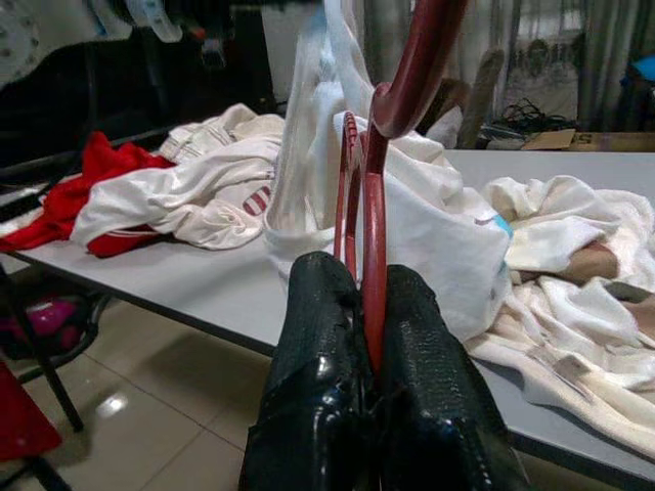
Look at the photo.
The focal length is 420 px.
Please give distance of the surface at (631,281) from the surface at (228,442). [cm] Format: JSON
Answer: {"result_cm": 102}
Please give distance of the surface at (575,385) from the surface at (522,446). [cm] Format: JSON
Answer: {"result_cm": 5}
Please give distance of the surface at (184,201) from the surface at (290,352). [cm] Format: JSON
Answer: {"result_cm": 56}
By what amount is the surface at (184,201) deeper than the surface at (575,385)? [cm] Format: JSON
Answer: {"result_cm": 33}
